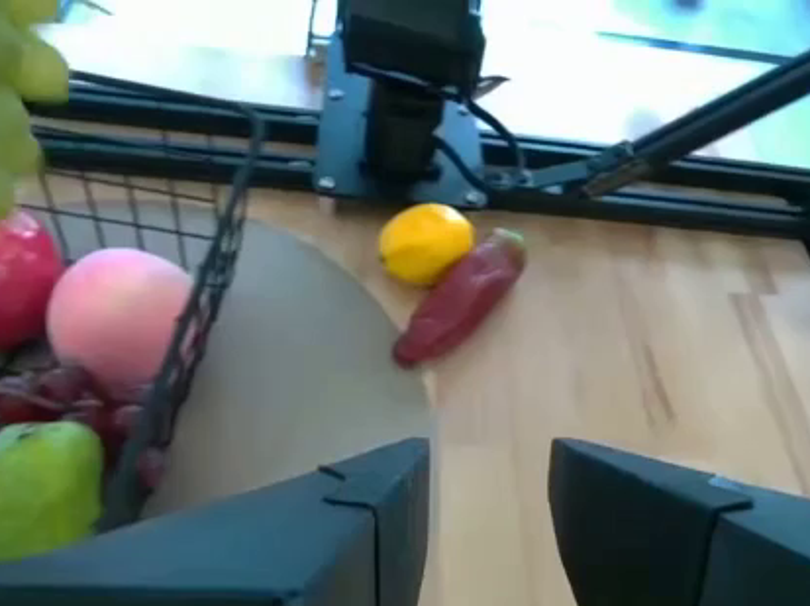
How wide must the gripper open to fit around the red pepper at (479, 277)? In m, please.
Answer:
It measures about 0.036 m.
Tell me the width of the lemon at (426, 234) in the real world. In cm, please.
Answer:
Roughly 6.1 cm.
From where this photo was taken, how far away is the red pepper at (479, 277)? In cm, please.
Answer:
42.2 cm or so.
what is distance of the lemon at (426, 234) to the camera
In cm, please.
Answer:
Its depth is about 42.2 cm.
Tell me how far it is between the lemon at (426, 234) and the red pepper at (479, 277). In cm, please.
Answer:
Best guess: 4.5 cm.
